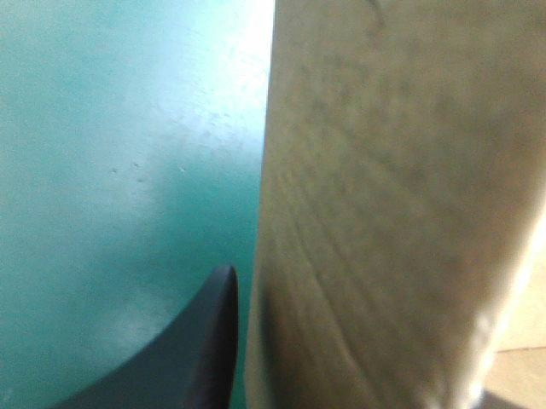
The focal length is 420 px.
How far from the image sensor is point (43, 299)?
25.2 centimetres

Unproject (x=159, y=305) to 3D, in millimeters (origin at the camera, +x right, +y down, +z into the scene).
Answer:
(-70, 79, 272)

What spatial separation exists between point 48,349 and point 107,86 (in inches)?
6.49

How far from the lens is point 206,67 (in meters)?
0.300

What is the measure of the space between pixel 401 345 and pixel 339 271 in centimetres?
1.6

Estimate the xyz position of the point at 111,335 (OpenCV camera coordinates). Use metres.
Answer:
(-0.097, 0.094, 0.261)

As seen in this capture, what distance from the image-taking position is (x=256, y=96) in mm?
310

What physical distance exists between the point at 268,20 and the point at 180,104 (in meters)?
0.096

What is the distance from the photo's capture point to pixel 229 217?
0.963 feet

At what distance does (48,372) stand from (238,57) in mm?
237

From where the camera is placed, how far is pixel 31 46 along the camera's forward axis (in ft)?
0.864

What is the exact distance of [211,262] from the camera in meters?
0.286

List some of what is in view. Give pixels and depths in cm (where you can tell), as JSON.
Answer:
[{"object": "wall", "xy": [385, 213]}, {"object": "teal-green cover", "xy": [128, 169], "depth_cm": 27.5}]

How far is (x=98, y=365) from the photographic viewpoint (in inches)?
10.13

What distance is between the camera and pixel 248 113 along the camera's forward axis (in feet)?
1.005
